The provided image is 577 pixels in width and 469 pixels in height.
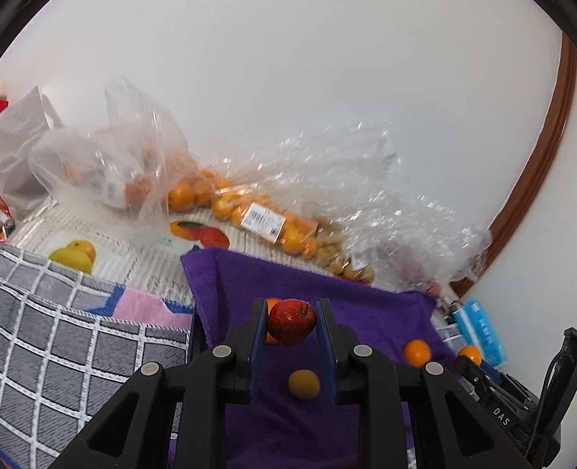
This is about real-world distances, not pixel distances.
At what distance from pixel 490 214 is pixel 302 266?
59.1 centimetres

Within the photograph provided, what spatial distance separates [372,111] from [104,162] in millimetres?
384

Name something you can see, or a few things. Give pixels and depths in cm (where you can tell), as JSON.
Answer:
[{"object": "apple", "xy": [292, 322], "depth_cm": 10.7}, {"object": "orange", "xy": [270, 305]}]

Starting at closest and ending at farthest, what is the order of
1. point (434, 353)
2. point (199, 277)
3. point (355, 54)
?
1. point (199, 277)
2. point (434, 353)
3. point (355, 54)

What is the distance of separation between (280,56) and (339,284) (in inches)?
13.28

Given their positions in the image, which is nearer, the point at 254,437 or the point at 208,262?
the point at 254,437

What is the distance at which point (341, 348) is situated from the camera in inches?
3.05

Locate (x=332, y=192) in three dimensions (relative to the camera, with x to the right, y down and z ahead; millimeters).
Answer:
(67, -64, 359)

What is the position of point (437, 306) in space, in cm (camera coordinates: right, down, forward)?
(29.6, 13.9, 39.2)

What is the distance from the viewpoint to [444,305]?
423 mm

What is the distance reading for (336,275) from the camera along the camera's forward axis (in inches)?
13.84

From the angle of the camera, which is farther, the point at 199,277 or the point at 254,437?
the point at 199,277

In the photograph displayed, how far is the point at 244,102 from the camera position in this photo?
12.70 inches

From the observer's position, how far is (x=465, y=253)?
0.870ft

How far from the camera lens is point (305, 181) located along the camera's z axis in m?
0.341

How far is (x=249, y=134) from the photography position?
35.1 cm

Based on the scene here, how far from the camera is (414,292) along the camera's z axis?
349 millimetres

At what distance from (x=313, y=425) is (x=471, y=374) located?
16.4 cm
